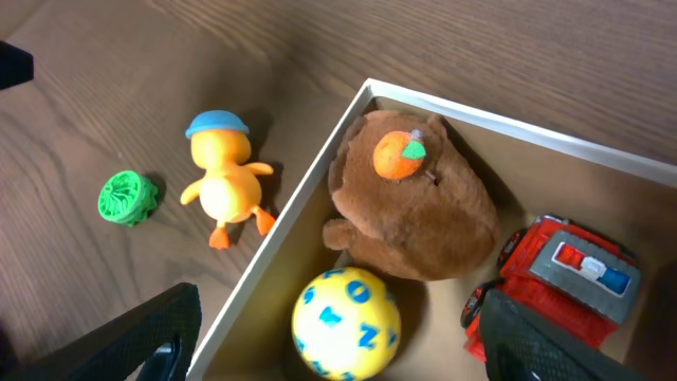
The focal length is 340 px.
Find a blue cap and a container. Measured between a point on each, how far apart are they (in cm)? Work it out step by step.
Blue cap: pixel (215, 120), depth ≈ 29.3 cm
Container: pixel (548, 173), depth ≈ 17.6 cm
Difference in the image plane ≈ 21.9 cm
Depth difference = 29.3 - 17.6 = 11.7 cm
Total distance = √(difference in the image plane² + depth difference²) = √(21.9² + 11.7²) = 24.8 cm
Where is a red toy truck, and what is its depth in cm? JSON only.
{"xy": [567, 270], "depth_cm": 16.3}
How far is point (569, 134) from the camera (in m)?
0.252
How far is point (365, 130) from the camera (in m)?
0.182
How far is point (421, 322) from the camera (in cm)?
23.2
